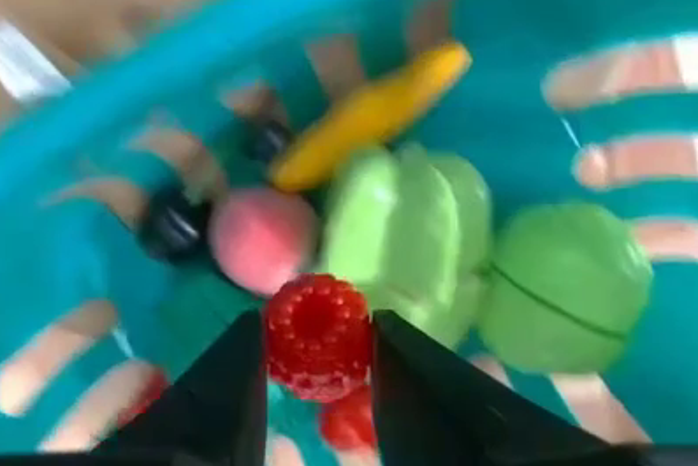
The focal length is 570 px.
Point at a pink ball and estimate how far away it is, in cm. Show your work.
Position in the image: (264, 220)
Endpoints: (209, 228), (311, 253)
Size in pixels = √((311 - 209)² + (253 - 228)²) = 105 px
Actual size ≈ 3.1 cm
Distance from the camera = focal length · actual size / size in pixels = 570 · 3.1 / 105 = 16.8 cm
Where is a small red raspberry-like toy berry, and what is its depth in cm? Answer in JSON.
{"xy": [347, 422], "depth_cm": 17.1}
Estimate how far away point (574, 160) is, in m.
0.174
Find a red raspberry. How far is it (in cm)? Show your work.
Position in the image: (315, 315)
Endpoints: (318, 275), (318, 401)
Size in pixels = 401 - 275 = 126 px
Actual size ≈ 2.3 cm
Distance from the camera = focal length · actual size / size in pixels = 570 · 2.3 / 126 = 10.4 cm
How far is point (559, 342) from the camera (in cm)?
15.4
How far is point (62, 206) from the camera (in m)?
0.177
